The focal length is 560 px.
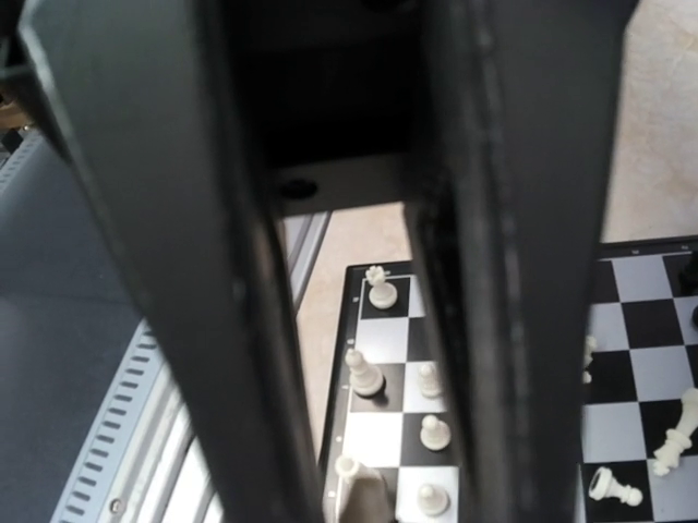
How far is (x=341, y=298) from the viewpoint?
0.387 meters

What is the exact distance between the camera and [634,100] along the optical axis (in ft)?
1.390

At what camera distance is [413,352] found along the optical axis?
0.327 metres

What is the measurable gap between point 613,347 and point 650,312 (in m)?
0.033

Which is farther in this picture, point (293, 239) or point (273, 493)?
point (293, 239)

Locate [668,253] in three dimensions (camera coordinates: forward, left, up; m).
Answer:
(0.315, -0.200, 0.005)

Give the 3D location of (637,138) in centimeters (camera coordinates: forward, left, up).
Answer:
(39.8, -22.9, 9.6)

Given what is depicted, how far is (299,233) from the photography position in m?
0.437

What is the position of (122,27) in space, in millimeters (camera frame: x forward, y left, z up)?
(48, 21, 22)

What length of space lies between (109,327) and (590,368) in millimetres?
357

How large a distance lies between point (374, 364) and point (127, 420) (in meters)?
0.184

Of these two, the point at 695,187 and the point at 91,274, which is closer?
the point at 695,187

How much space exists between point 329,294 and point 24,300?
31.0 cm

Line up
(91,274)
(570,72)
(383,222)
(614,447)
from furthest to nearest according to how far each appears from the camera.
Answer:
(91,274) > (383,222) > (614,447) > (570,72)

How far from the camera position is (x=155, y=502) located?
0.327 metres

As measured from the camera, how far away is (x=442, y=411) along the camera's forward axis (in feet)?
0.978

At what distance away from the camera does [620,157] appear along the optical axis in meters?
0.392

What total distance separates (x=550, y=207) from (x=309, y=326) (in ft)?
1.103

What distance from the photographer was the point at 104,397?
389 millimetres

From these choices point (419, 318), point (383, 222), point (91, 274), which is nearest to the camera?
point (419, 318)

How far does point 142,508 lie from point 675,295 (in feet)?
1.157

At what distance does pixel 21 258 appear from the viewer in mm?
531
